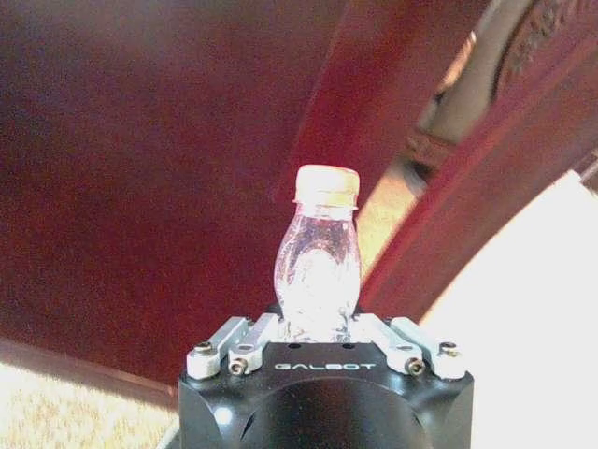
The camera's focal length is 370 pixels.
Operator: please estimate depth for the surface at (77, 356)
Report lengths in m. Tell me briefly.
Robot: The distance from the camera to the surface at (77, 356) is 0.459 m.
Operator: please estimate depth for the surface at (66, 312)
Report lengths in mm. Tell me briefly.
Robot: The surface at (66, 312) is at a depth of 486 mm.
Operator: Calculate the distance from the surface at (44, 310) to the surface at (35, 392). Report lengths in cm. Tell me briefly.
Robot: The surface at (44, 310) and the surface at (35, 392) sit about 10.6 cm from each other.
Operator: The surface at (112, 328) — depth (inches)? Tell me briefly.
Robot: The estimated depth of the surface at (112, 328) from the camera is 19.4 in.
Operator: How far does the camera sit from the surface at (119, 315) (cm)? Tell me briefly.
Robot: The distance between the lens and the surface at (119, 315) is 50.6 cm.
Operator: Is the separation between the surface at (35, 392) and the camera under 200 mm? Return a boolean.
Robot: False
